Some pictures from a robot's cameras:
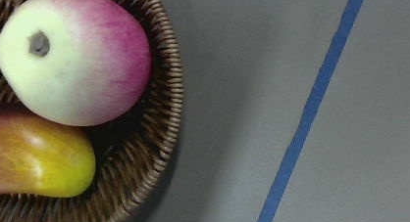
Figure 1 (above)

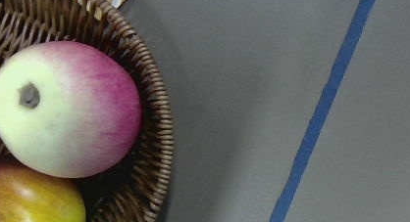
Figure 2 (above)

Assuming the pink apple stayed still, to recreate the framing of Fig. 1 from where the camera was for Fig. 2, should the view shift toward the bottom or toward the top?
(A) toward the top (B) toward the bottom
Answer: (B) toward the bottom
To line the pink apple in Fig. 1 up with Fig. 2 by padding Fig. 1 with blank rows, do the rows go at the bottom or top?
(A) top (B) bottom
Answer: (A) top
